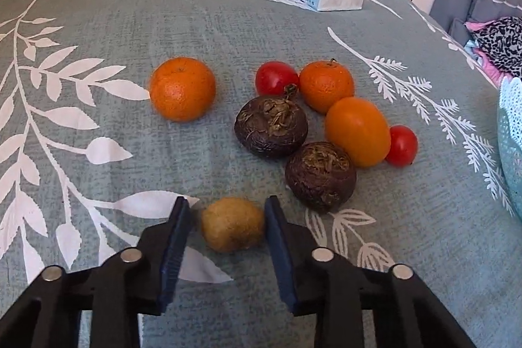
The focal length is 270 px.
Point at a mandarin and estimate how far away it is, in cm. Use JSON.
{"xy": [183, 94], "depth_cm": 14.4}
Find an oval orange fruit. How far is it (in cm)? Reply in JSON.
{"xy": [357, 131], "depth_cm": 13.7}
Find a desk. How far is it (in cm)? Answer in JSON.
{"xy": [185, 12], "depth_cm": 24.6}
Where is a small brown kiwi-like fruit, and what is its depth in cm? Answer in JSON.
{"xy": [233, 230], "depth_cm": 10.5}
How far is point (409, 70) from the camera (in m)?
0.234
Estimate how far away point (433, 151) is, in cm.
16.7
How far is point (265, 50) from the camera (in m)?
0.218
